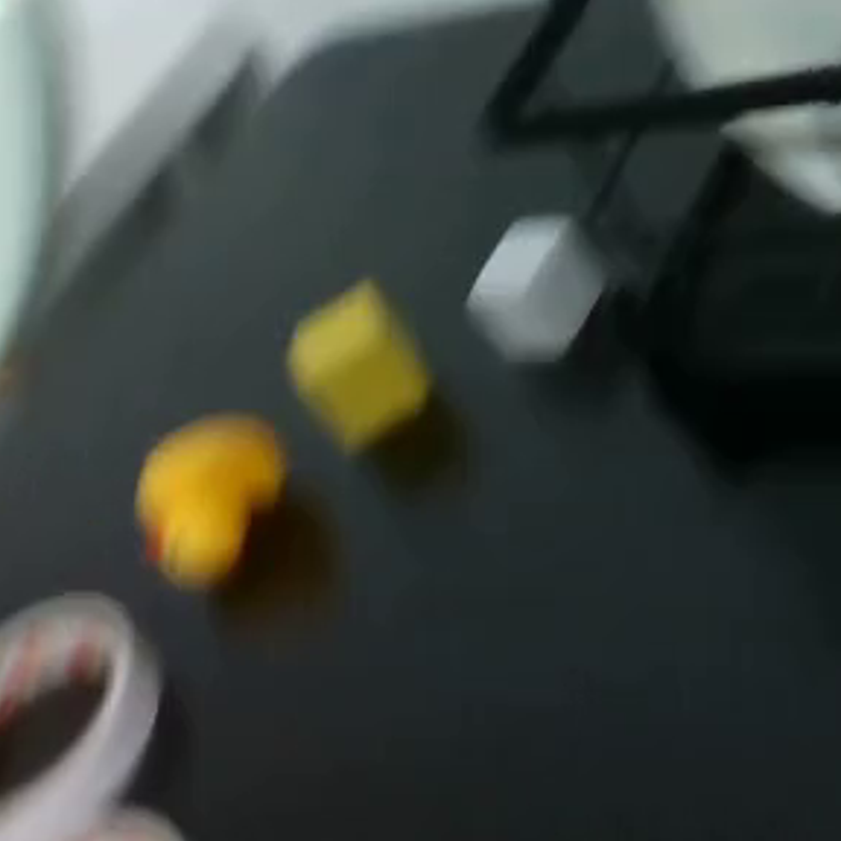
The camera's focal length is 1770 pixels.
[request] On a mirror-reversed display of this view, which side of the yellow duck would the tape roll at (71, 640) show up on, left or right?
[reply] right
[request] Suppose the robot spins its wrist half a turn around the camera's viewing axis. Would the tape roll then appear right or left of the yellow duck?
[reply] right
[request] If the image were cropped to keep only x >= width / 2, would the part of the rack at (778, 319) be cut out?
[reply] no
[request] In a selfie-style mirrored version of this photo, is the rack at (778, 319) on the right side?
[reply] no
